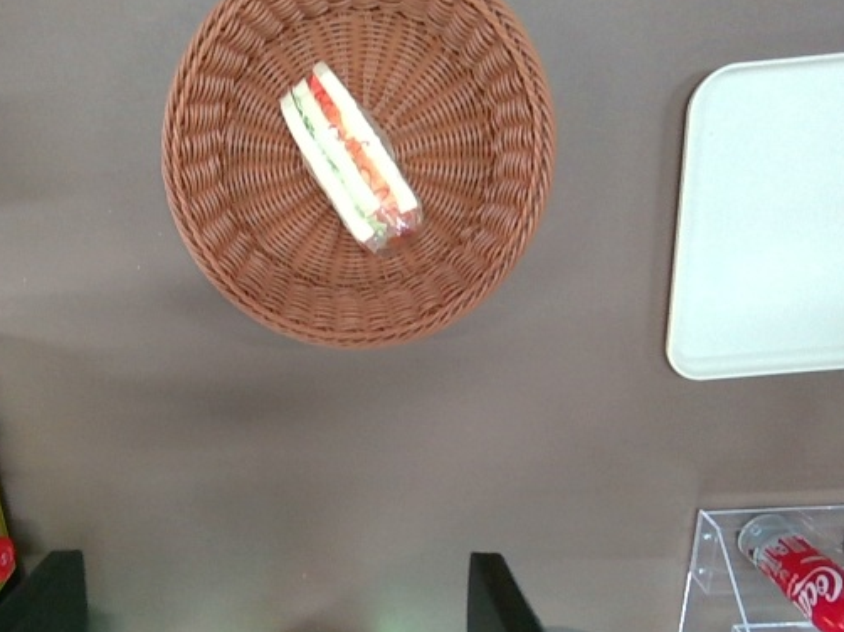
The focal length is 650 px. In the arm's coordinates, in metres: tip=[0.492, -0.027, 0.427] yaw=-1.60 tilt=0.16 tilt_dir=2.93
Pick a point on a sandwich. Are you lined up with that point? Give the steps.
Sandwich: at (350, 157)
Where the gripper would land: (327, 261)
Gap right in the picture ≈ 0.019 m
Gap up in the picture ≈ 0.088 m
Picture right, in the arm's axes = (cos(yaw), sin(yaw)) = (cos(-1.60), sin(-1.60)) = (-0.029, -1.000)
Picture up, in the arm's axes = (-sin(yaw), cos(yaw)) = (1.000, -0.029)
Move = gap right × picture right + gap up × picture up = 0.019 × (-0.029, -1.000) + 0.088 × (1.000, -0.029) = (0.087, -0.022) m
New position = tip + move = (0.492, -0.027) + (0.087, -0.022) = (0.579, -0.049) m
Length of the move = √(0.087² + (-0.022)²) = 0.090 m
Lined up (within 0.02 m)? 0.090 ≥ 0.02, so no
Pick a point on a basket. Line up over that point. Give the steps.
Basket: at (461, 227)
Where the gripper would land: (327, 261)
Gap right in the picture ≈ 0.112 m
Gap up in the picture ≈ 0.027 m
Picture right, in the arm's axes = (cos(yaw), sin(yaw)) = (cos(-1.60), sin(-1.60)) = (-0.029, -1.000)
Picture up, in the arm's axes = (-sin(yaw), cos(yaw)) = (1.000, -0.029)
Move = gap right × picture right + gap up × picture up = 0.112 × (-0.029, -1.000) + 0.027 × (1.000, -0.029) = (0.024, -0.113) m
New position = tip + move = (0.492, -0.027) + (0.024, -0.113) = (0.516, -0.140) m
Length of the move = √(0.024² + (-0.113)²) = 0.116 m
Already lined up (within 0.02 m)? 0.116 ≥ 0.02, so no
